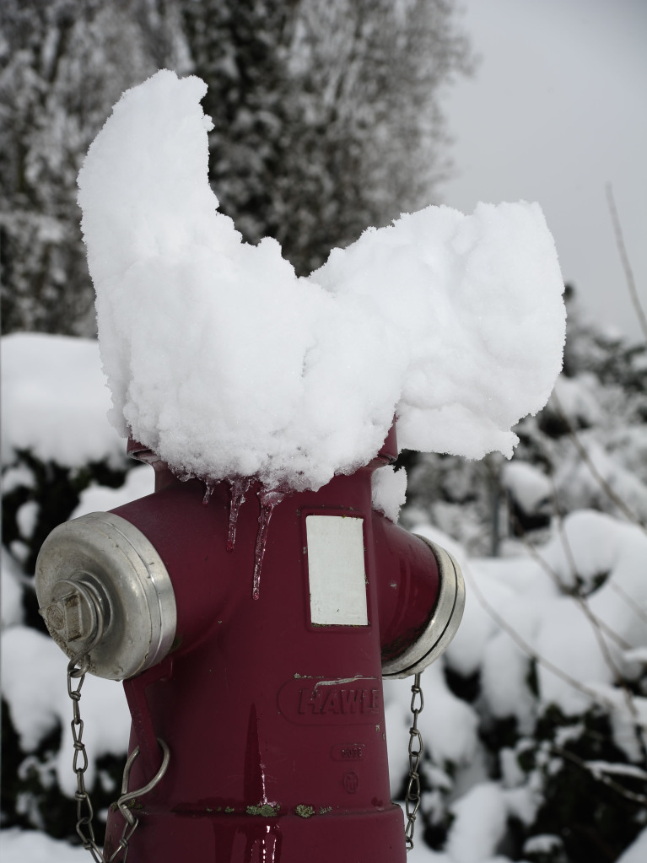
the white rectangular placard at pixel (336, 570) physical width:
3.9 cm
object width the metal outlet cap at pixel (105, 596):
10.3 cm
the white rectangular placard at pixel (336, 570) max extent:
7.5 cm
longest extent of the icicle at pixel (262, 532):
7.4 cm
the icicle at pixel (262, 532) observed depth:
87.0 cm
